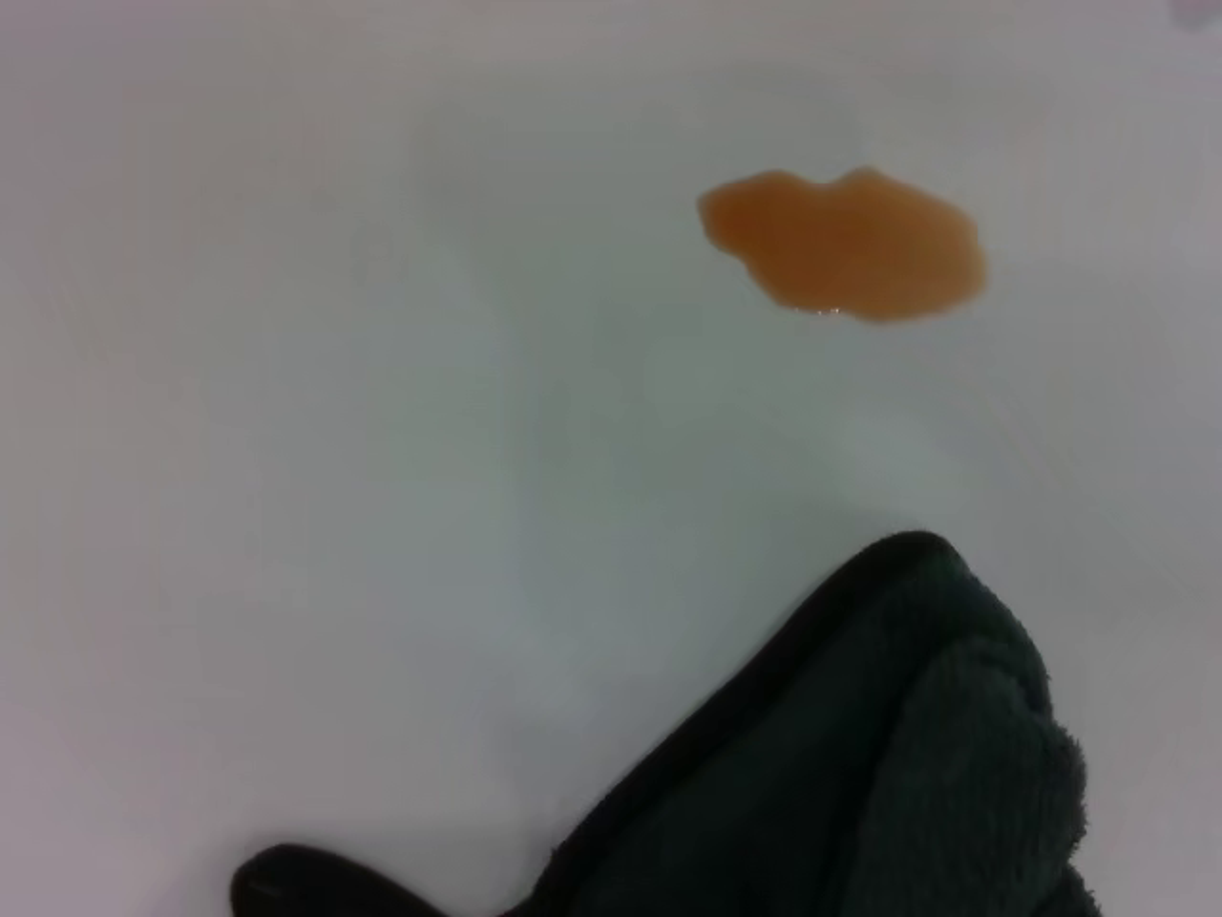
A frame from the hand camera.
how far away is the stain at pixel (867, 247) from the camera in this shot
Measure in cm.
26.0 cm

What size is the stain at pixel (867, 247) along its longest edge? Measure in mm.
56 mm

